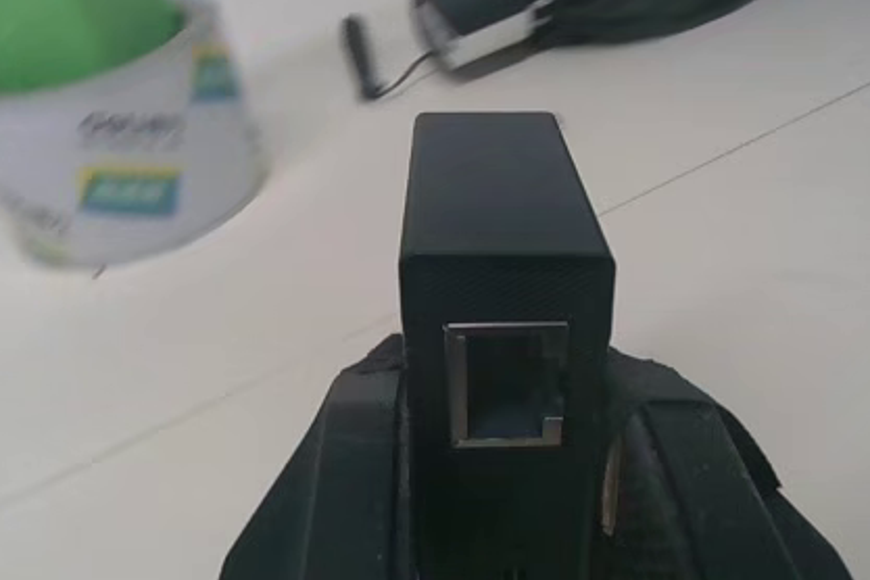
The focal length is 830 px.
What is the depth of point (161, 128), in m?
0.258
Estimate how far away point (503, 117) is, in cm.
10.2
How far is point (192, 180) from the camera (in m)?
0.266
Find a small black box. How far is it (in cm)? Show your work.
Location: (505, 270)
Edges: (409, 397), (601, 397)
Span in the image = 601 - 409 = 192 px
Actual span ≈ 1.8 cm
Distance = focal length · actual span / span in the image = 830 · 1.8 / 192 = 7.8 cm
